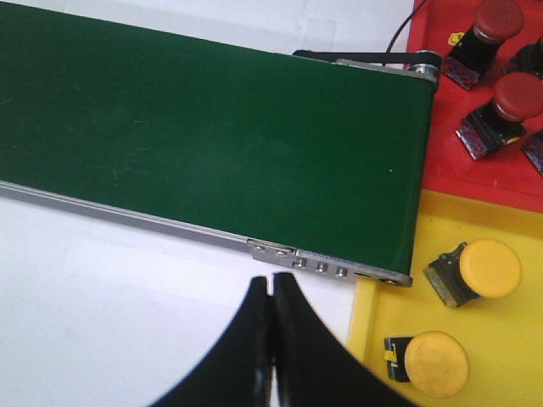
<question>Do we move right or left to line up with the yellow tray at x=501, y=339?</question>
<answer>My answer: right.</answer>
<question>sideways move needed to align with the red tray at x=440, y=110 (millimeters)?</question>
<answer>For the red tray at x=440, y=110: 153 millimeters to the right.</answer>
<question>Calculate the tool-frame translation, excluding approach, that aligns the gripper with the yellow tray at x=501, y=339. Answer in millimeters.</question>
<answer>The sideways and vertical offset from the gripper's axis to the yellow tray at x=501, y=339 is 175 millimeters to the right and 148 millimeters down.</answer>
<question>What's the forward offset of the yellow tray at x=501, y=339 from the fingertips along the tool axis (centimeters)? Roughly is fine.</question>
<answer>17 centimeters forward.</answer>
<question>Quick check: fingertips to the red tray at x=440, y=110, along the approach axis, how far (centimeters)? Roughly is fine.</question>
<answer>29 centimeters from the fingertips.</answer>
